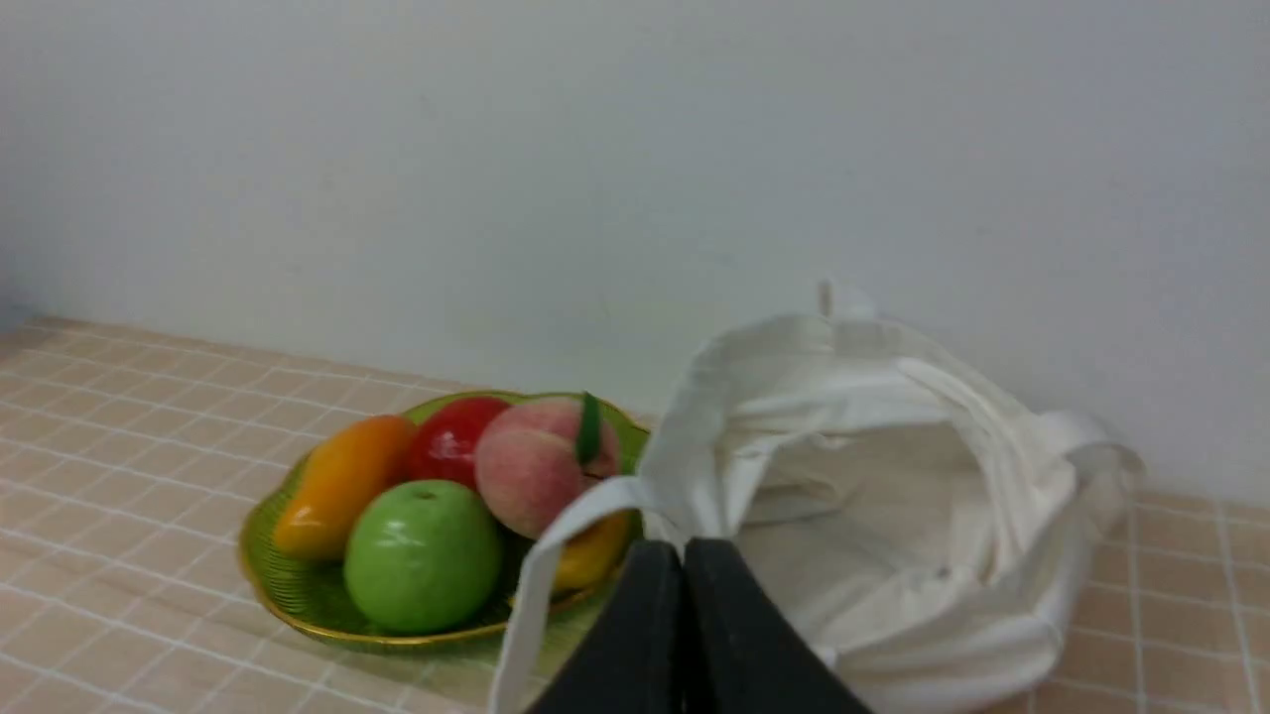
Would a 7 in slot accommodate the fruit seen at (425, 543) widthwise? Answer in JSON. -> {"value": true}
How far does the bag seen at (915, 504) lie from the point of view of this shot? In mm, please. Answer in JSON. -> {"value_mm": 574}
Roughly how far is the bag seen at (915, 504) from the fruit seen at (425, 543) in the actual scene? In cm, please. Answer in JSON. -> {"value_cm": 30.4}
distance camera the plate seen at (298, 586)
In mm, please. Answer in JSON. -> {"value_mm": 522}
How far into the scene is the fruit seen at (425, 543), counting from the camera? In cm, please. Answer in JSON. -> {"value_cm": 46.9}
